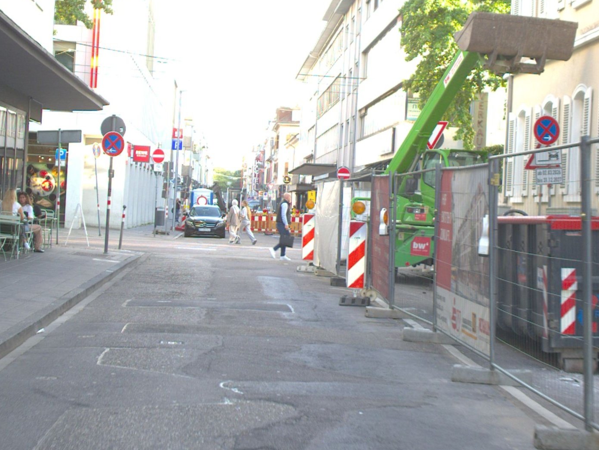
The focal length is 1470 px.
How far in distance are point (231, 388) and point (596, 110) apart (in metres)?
19.0

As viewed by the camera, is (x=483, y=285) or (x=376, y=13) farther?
(x=376, y=13)

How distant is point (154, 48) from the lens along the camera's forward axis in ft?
234

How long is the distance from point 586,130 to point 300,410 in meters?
20.0

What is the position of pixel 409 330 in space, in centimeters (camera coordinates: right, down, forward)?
(138, 132, 1861)

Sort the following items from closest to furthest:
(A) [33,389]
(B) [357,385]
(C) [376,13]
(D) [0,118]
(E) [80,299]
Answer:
(A) [33,389], (B) [357,385], (E) [80,299], (D) [0,118], (C) [376,13]

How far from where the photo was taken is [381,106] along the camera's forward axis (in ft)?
246

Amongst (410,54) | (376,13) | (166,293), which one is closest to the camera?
(166,293)

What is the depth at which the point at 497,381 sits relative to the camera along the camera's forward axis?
13057mm

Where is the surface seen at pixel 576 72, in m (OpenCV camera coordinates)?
(5.76, -3.14, 30.81)

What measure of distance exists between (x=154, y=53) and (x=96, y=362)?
194ft

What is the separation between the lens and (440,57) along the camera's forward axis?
5403cm

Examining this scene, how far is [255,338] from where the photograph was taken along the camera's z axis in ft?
52.9

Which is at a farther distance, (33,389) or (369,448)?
(33,389)

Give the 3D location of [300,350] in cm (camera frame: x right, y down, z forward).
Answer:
(1, 129, 1525)

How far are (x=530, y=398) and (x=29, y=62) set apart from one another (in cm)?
1479

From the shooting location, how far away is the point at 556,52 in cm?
2843

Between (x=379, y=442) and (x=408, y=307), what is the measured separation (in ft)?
43.1

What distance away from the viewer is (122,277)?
87.9ft

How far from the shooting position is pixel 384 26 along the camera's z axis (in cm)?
7383

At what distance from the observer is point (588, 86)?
2981cm

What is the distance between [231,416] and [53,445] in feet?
5.72
